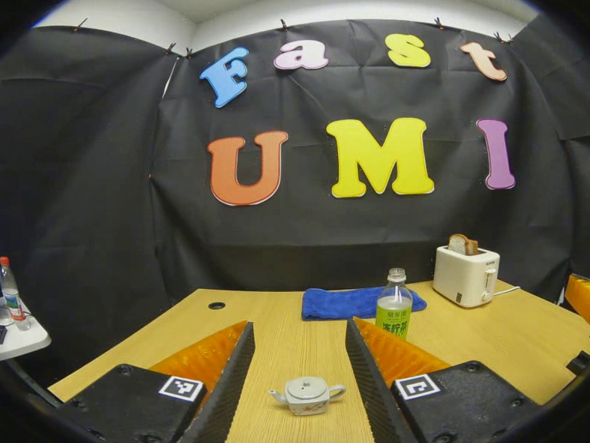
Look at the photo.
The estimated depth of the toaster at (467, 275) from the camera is 46.5 cm.
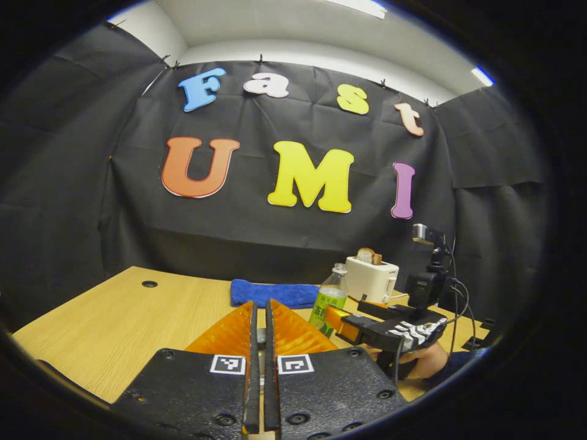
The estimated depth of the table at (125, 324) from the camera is 22.9 cm.
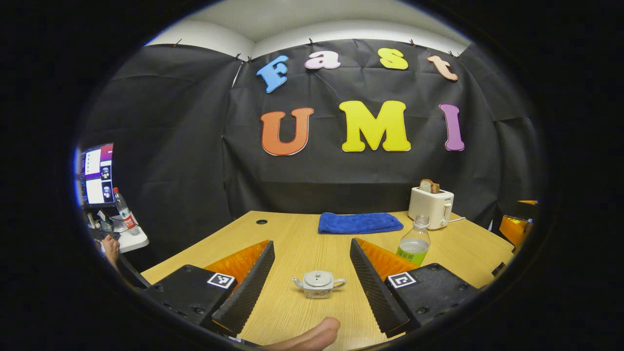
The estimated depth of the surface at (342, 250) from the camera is 41.3 cm.
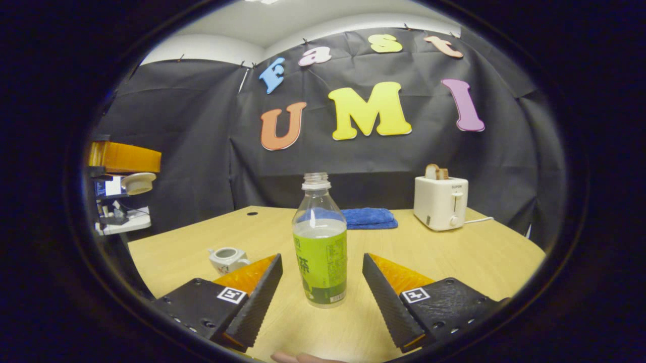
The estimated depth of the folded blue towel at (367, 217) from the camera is 51.6 cm.
